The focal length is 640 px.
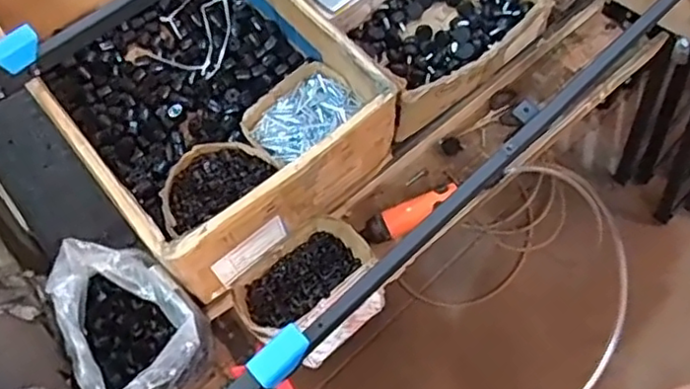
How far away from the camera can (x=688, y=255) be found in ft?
4.67

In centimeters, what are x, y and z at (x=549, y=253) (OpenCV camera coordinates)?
(43.9, 12.1, 135.7)

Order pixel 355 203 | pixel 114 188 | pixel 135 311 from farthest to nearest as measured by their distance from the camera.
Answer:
pixel 355 203 → pixel 135 311 → pixel 114 188

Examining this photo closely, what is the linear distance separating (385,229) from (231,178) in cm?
22.4

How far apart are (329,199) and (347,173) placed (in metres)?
0.04

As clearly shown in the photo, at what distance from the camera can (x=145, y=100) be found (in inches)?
38.25

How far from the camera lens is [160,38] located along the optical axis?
1.01m

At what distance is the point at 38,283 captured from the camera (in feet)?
2.45

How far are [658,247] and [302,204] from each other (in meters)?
1.02

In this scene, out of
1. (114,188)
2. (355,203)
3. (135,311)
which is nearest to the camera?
(114,188)

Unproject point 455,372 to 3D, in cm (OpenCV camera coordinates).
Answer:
(25.3, 39.3, 146.9)

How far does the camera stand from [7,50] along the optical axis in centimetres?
73.8

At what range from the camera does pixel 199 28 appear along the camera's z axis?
1013mm

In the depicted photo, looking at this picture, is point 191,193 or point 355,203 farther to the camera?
point 355,203

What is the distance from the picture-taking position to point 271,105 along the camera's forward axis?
2.980 feet

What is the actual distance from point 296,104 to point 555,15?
1.538 feet

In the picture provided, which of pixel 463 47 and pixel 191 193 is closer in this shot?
pixel 191 193

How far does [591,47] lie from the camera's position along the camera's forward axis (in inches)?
42.40

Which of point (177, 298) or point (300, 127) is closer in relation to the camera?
point (177, 298)

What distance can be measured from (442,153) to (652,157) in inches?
31.43

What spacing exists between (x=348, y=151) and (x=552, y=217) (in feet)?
3.08

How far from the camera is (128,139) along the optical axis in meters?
0.94

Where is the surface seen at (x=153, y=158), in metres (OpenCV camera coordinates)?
(-0.270, -0.055, 0.927)
